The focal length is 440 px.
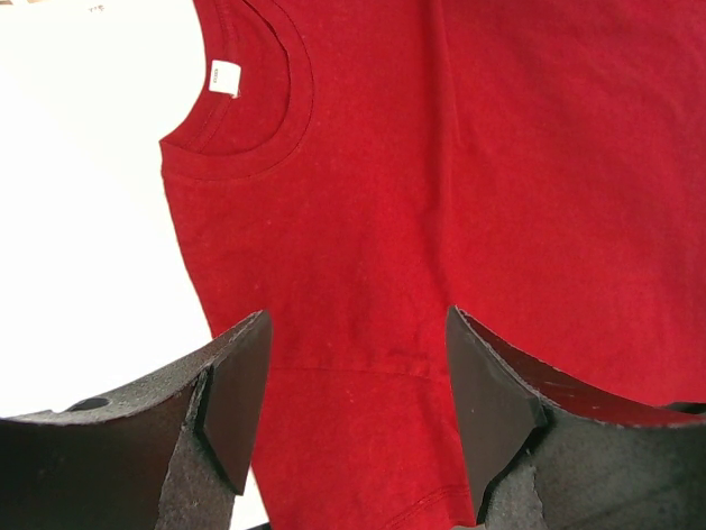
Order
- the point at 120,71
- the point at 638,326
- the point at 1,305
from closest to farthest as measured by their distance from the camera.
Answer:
the point at 1,305 < the point at 120,71 < the point at 638,326

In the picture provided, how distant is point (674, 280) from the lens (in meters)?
0.445

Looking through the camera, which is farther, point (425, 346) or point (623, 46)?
point (623, 46)

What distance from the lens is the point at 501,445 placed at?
89mm

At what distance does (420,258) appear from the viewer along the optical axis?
0.367 m

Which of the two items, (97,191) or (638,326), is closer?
(97,191)

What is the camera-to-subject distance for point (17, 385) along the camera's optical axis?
0.923 ft

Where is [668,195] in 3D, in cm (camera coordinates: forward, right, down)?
(45.8, 33.7, -7.4)

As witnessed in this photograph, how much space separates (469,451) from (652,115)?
50.7cm

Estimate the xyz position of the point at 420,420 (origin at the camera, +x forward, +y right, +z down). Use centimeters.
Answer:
(35.1, 5.4, 12.5)

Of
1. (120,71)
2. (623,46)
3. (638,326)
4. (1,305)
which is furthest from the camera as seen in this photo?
(623,46)

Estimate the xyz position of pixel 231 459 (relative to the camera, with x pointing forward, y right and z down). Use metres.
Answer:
(0.105, -0.029, 0.047)

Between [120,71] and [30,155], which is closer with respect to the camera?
[30,155]

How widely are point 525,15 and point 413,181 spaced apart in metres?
0.227

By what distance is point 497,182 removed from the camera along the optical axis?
398mm

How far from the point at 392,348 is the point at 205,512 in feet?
0.883

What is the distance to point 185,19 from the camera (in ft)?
1.124

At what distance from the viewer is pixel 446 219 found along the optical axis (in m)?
0.374

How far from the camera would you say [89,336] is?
0.296 meters

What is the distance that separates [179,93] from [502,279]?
30.5cm

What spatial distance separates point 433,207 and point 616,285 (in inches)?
8.16

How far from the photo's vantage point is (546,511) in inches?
2.73

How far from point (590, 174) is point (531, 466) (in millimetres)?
433
